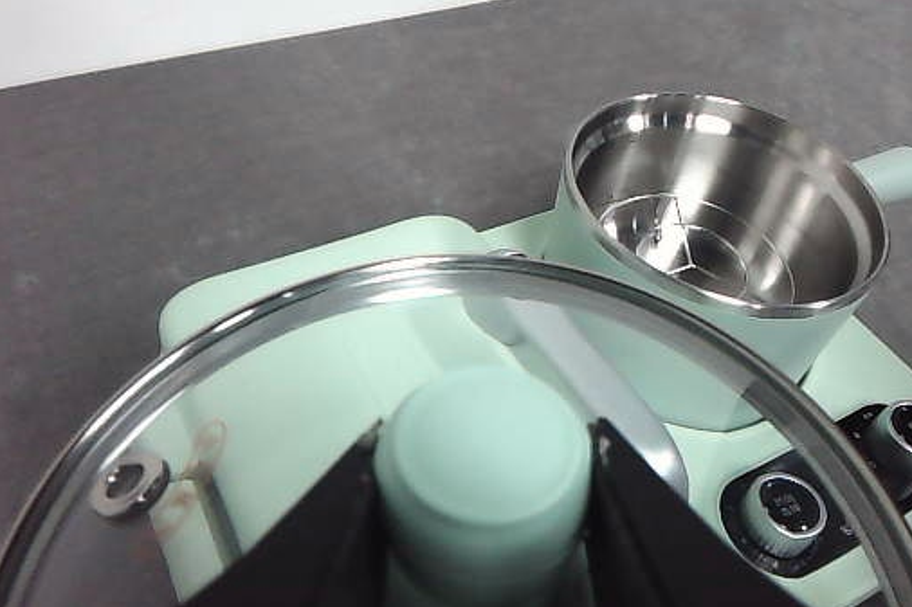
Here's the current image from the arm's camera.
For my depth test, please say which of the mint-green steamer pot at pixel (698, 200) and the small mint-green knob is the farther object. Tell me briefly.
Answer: the mint-green steamer pot
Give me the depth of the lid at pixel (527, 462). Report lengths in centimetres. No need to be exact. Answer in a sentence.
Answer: I'd say 11 centimeters.
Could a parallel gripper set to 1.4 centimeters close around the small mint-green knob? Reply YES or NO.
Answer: NO
